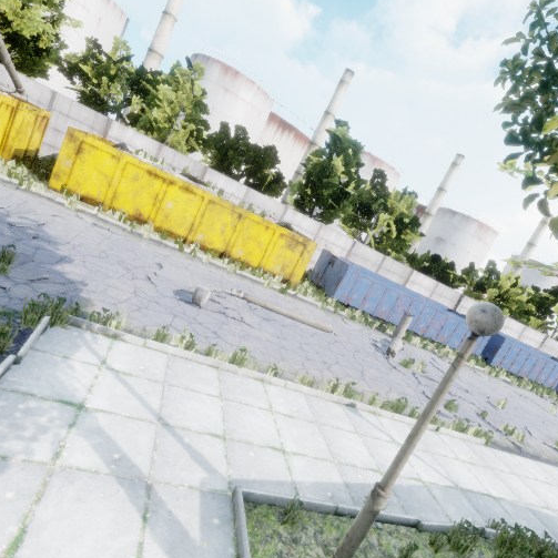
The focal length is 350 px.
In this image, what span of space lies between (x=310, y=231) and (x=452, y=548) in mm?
21672

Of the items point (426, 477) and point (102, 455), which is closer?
point (102, 455)

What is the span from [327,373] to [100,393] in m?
5.96

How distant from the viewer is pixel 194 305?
9.96m

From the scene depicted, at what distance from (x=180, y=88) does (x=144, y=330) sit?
67.7 feet

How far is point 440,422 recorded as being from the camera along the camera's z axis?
9.31m

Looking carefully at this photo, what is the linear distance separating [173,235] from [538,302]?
41451 mm

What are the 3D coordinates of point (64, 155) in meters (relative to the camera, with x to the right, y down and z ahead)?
(-8.55, -4.95, 14.78)

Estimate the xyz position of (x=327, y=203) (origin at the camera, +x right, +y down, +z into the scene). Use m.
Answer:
(4.00, -6.09, 28.45)

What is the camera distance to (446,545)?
4.97 meters

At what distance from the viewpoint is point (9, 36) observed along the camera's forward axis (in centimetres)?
2008

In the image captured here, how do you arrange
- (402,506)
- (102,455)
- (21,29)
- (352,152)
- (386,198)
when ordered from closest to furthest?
(102,455) → (402,506) → (21,29) → (352,152) → (386,198)

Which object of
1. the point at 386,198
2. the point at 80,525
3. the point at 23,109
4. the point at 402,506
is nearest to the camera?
the point at 80,525

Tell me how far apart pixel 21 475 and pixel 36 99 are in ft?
74.7

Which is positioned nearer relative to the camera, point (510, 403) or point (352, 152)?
point (510, 403)

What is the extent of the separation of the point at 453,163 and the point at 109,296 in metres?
66.0

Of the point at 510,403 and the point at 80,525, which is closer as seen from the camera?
the point at 80,525

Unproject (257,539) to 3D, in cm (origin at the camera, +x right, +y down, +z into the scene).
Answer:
(-23, 293, 401)

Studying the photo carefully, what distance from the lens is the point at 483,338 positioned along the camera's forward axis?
22.7 m

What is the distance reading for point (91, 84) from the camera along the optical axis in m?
24.7

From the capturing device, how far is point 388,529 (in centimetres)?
502

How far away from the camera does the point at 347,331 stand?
49.6ft

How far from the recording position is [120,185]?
51.0ft
